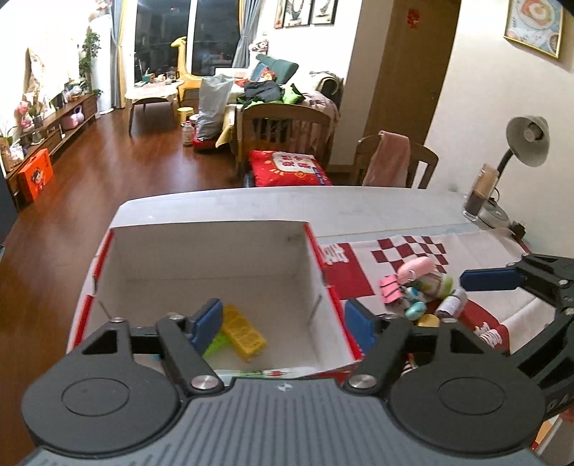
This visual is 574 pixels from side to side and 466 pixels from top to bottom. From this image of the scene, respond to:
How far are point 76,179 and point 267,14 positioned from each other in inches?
149.30

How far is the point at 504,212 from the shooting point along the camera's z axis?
2.350ft

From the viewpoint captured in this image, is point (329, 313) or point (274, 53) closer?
point (329, 313)

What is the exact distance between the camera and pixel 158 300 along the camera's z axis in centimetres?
36.0

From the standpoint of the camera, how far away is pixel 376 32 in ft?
5.190

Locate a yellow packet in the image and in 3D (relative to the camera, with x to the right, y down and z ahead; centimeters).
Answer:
(244,332), at (-4.8, 11.4, 31.4)

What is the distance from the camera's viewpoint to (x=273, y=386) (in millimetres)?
59

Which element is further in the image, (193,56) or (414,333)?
(193,56)

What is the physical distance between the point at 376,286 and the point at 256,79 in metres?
3.425

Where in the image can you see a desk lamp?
(527, 142)

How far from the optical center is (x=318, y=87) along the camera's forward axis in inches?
73.56

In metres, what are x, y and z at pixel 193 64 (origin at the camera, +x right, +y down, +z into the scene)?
(-1.559, -3.027, 3.755)

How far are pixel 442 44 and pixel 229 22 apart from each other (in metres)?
3.415

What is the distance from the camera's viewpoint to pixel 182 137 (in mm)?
2669

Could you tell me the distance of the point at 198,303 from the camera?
14.56 inches

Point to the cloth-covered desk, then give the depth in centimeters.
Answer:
(359,208), 62.2 centimeters

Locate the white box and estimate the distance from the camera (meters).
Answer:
(201, 251), 0.370 meters

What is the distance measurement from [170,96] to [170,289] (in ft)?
9.851

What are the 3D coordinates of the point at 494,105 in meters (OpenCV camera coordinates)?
(0.888, -0.564, 0.766)

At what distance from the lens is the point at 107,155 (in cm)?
224.3

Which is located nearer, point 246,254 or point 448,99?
point 246,254
